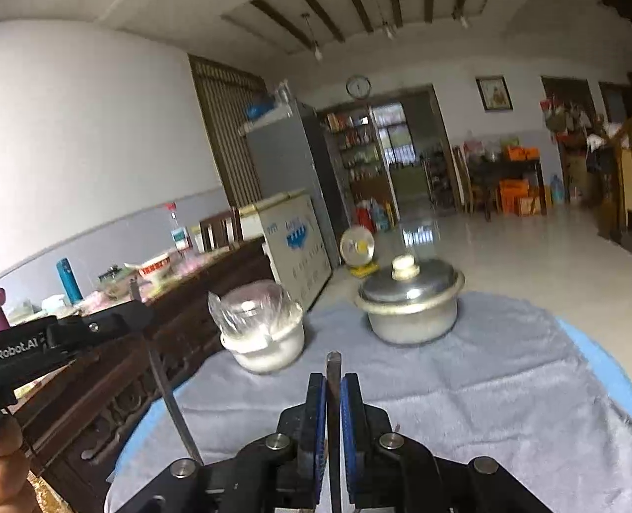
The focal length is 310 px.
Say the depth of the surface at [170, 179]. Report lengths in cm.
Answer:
201.6 cm.
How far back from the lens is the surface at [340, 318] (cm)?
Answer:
About 72.2 cm.
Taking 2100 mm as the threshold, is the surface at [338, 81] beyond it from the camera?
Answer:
yes
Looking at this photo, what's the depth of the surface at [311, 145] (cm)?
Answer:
Depth: 294.8 cm.
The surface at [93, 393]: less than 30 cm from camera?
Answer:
no
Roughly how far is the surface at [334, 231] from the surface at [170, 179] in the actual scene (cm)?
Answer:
Approximately 170.3 cm.
